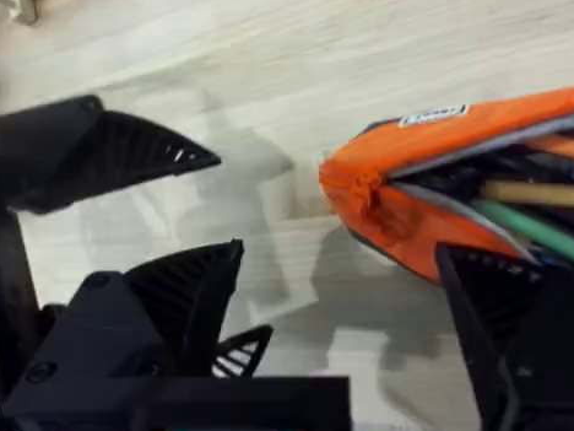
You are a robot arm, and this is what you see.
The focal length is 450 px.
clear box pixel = no clear box in view
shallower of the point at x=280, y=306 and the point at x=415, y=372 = the point at x=415, y=372
